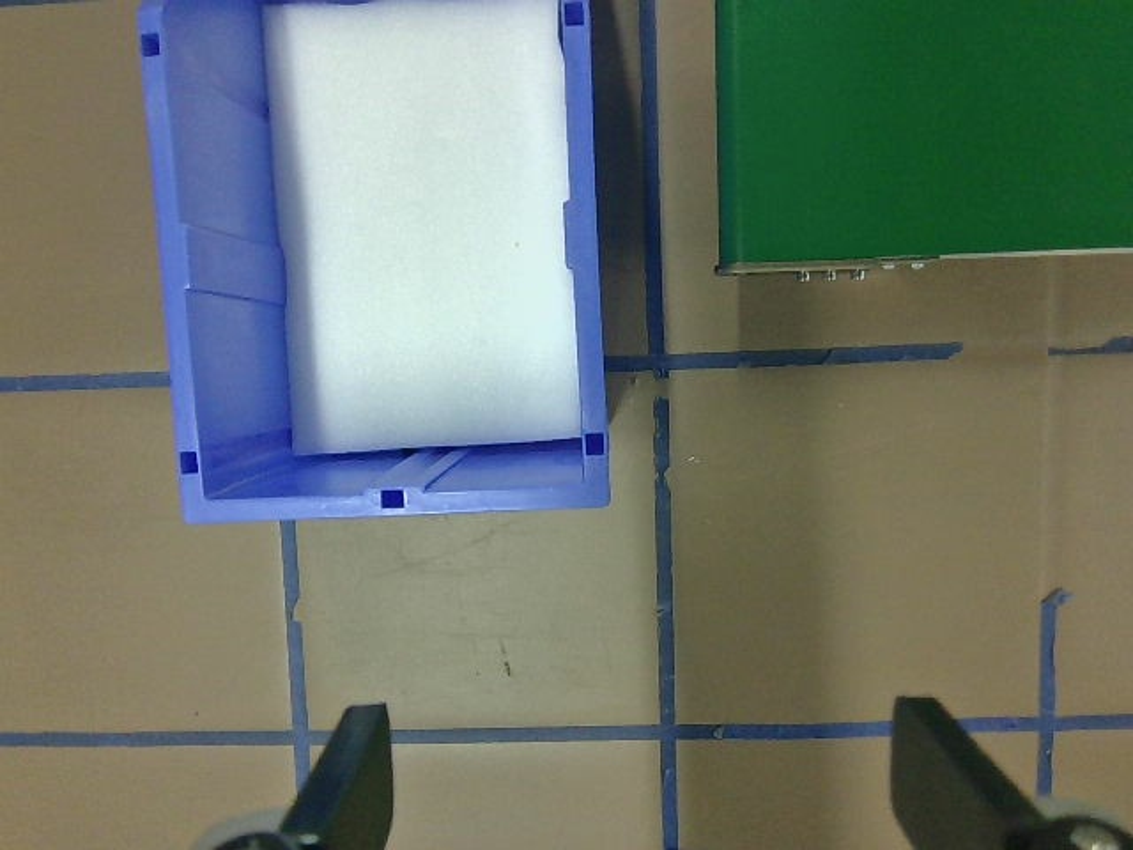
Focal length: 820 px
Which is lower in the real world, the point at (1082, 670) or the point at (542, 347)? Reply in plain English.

The point at (1082, 670) is lower.

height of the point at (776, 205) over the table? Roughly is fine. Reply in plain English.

It's 3 in up.

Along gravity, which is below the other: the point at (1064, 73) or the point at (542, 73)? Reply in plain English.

It's the point at (542, 73).

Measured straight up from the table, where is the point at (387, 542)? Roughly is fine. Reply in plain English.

Its height is 0 in.

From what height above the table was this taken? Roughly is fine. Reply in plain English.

It's 20 in up.

